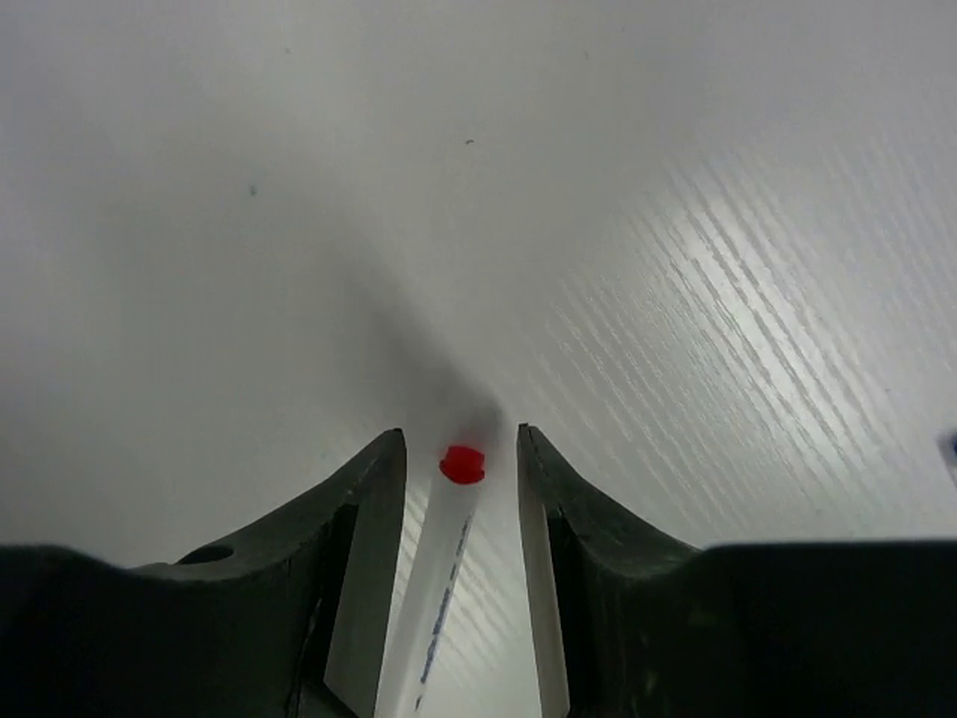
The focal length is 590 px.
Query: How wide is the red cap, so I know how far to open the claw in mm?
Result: 12
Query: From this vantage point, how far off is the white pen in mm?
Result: 169
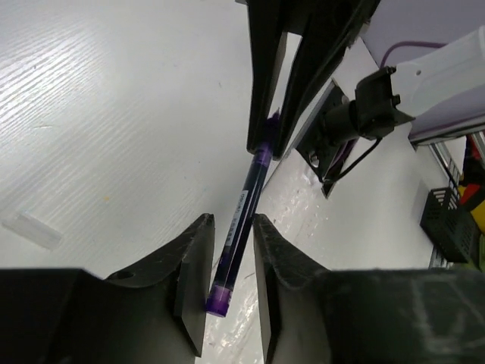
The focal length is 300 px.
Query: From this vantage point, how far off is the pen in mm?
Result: 133
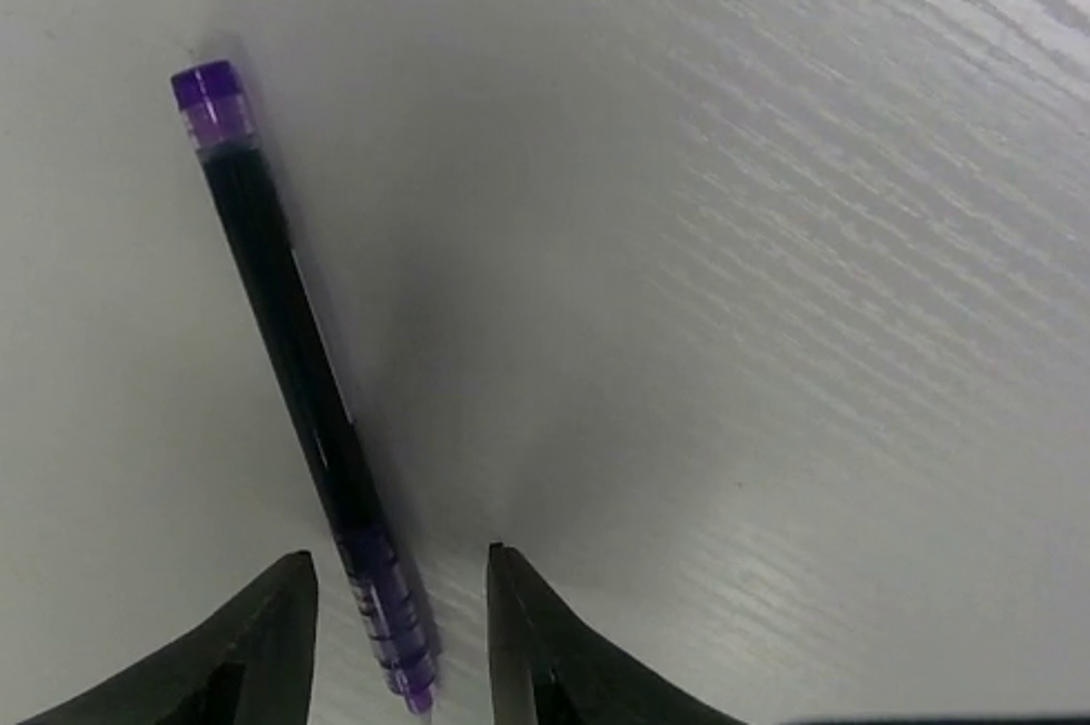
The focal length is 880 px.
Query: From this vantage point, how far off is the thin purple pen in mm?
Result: 127
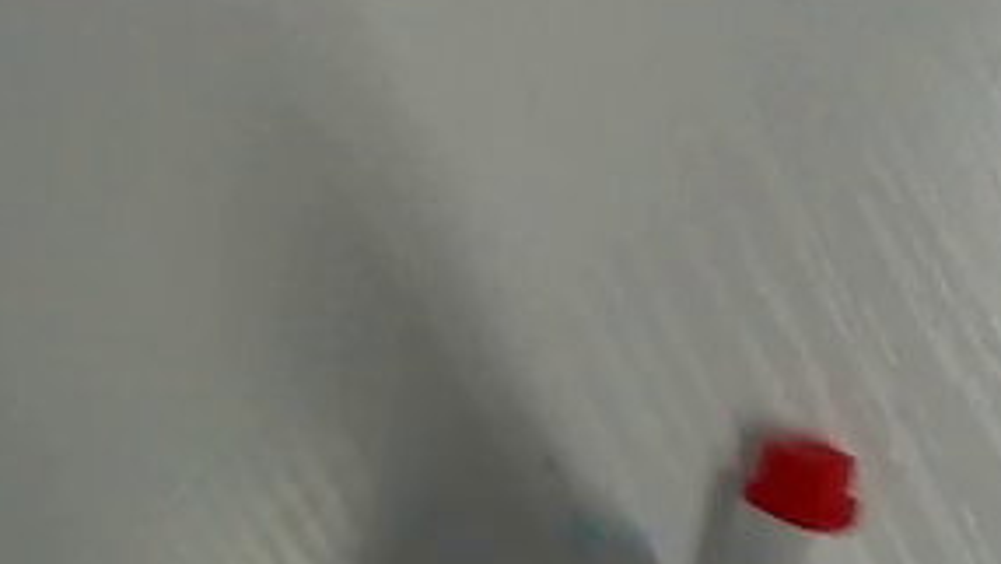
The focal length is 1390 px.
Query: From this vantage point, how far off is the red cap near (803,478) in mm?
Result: 148
